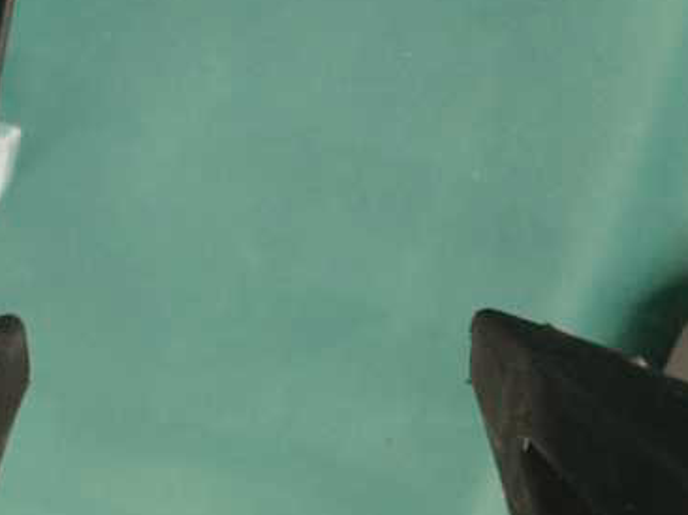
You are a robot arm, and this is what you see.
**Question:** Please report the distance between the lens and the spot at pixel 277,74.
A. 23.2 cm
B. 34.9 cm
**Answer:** B

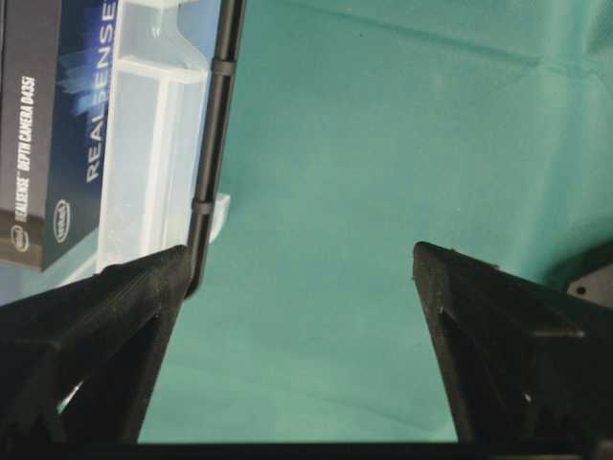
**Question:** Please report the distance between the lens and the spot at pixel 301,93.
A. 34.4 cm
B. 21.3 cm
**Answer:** A

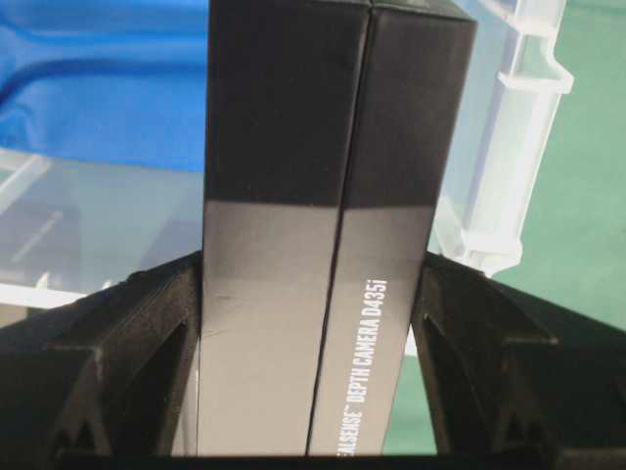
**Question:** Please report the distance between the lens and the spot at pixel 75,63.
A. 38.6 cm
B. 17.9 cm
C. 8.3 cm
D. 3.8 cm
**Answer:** A

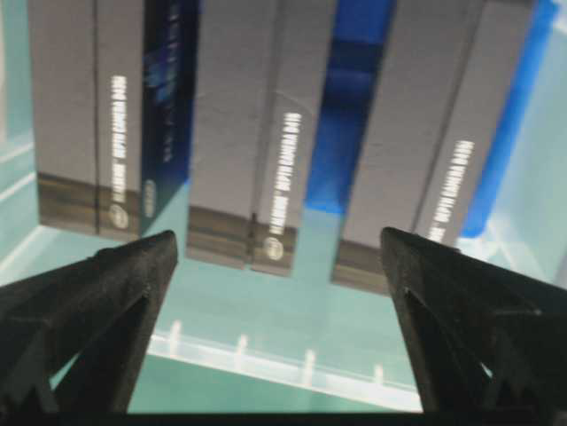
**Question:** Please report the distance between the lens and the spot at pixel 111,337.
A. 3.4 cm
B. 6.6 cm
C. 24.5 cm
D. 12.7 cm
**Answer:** D

